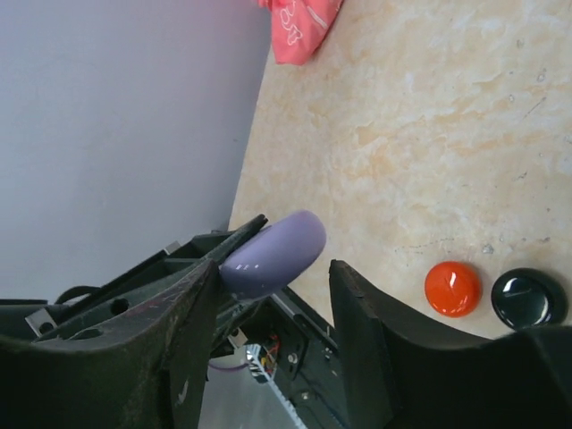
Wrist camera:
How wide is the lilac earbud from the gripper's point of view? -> 2.3 centimetres
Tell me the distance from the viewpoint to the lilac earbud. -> 12.7 centimetres
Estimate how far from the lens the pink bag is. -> 49.4 centimetres
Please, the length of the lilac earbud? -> 4.4 centimetres
